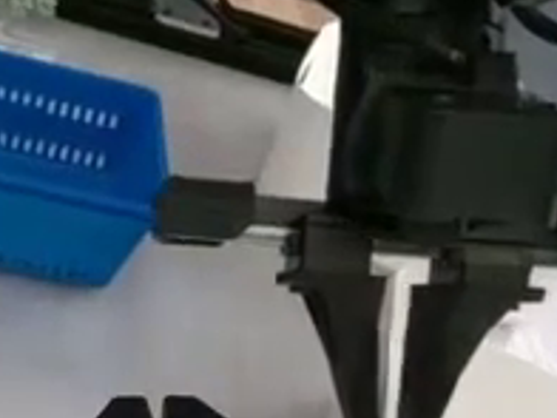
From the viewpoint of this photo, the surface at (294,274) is 31.0 cm away.
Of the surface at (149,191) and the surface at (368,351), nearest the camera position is the surface at (368,351).
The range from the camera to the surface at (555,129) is 28.7 cm.
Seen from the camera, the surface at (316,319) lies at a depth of 31.8 cm.
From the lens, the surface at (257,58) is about 70.9 cm away.
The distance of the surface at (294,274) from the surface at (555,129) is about 8.8 cm.
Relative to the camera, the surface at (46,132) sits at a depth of 49.1 cm.
